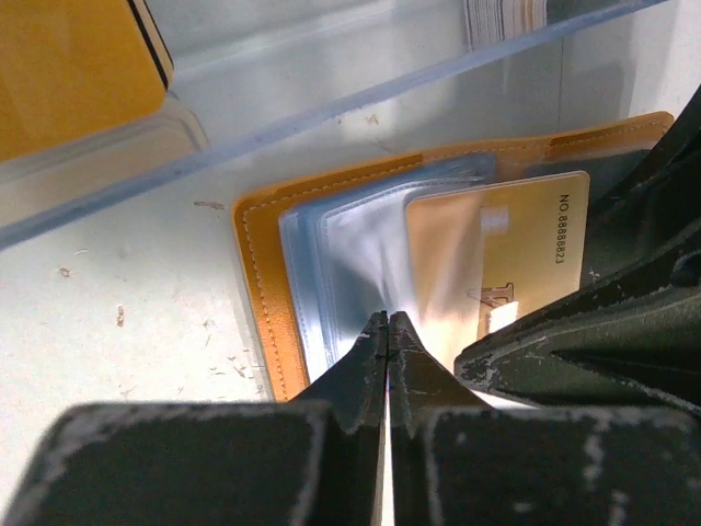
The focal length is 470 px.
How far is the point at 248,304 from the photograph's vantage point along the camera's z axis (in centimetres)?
14.0

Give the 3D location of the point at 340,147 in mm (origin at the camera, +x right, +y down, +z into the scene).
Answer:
(-3, -32, 130)

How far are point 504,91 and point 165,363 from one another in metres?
0.130

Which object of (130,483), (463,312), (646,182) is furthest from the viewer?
(463,312)

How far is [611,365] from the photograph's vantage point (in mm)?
120

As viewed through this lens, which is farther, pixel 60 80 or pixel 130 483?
pixel 60 80

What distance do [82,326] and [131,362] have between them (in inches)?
0.66

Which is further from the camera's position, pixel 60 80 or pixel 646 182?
pixel 646 182

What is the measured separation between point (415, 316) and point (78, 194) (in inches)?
3.90

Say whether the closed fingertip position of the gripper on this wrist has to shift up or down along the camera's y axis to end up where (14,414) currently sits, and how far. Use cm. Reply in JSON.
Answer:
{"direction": "down", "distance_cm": 1.9}

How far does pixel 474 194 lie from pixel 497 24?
49 mm

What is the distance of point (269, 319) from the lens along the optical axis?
0.473 ft

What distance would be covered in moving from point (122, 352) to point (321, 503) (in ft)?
0.362

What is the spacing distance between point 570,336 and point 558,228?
40 mm

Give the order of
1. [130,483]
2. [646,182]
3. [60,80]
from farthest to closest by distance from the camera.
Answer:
[646,182], [60,80], [130,483]

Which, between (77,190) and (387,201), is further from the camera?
(387,201)

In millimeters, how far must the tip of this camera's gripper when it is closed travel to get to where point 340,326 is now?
15

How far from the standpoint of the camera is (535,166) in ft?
0.495

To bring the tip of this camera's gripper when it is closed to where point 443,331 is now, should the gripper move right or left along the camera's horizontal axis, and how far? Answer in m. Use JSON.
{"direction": "right", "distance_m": 0.020}

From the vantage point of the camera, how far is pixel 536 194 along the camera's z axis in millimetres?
140

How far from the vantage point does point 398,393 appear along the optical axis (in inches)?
3.29

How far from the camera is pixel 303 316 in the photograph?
5.76 inches

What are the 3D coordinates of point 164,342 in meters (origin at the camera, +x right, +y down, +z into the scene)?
(-0.051, 0.022, 0.135)

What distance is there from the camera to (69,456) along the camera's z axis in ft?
0.111

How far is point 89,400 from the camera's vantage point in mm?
134

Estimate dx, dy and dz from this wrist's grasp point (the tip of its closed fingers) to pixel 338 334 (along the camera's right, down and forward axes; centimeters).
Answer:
(-1.6, 0.4, 0.2)

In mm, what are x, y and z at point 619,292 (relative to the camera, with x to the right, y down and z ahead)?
(66, 7, 109)
